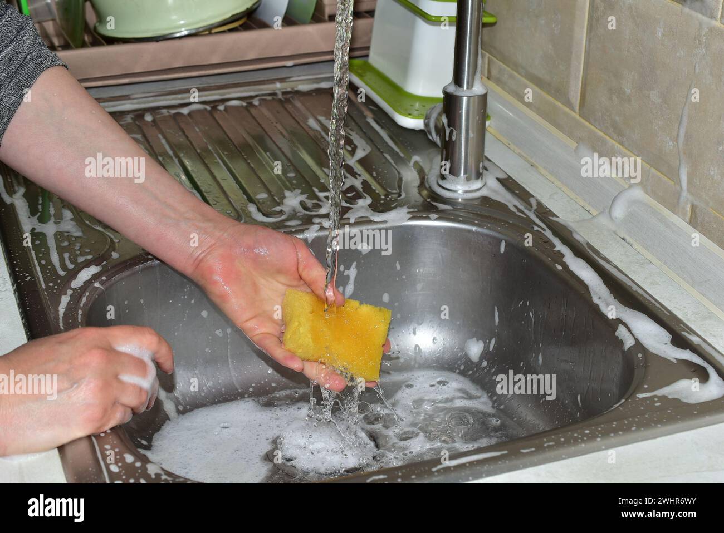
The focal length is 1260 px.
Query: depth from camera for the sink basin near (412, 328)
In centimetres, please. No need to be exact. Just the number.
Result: 97
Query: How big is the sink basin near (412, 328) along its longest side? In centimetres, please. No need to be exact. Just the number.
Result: 38
